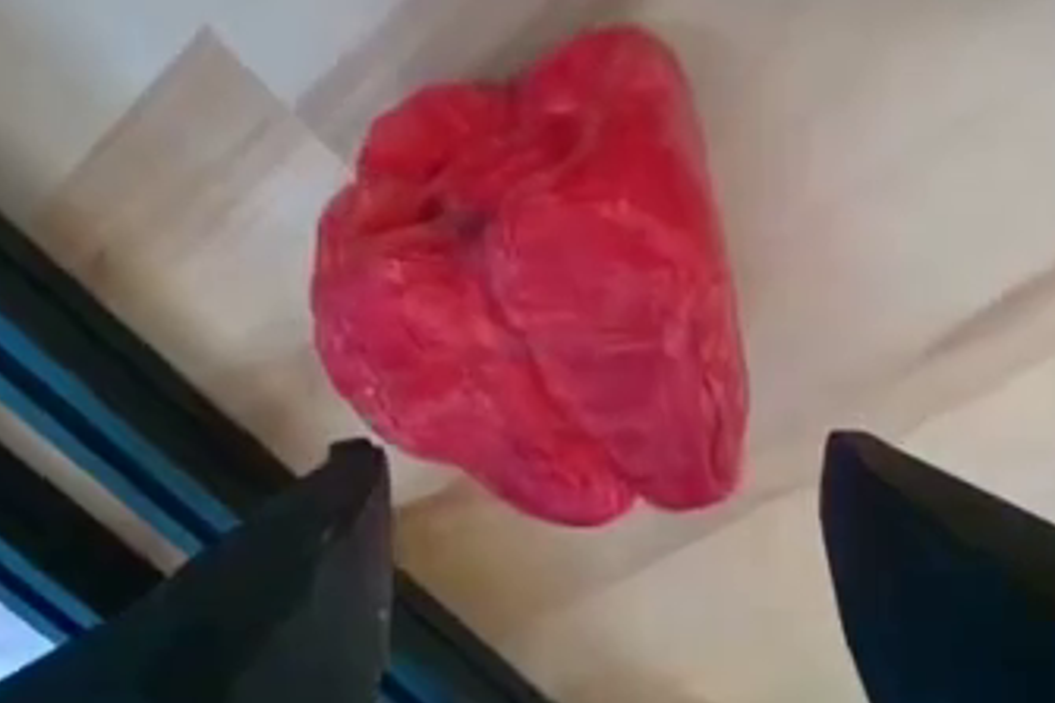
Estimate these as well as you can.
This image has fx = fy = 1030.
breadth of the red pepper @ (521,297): 2 in
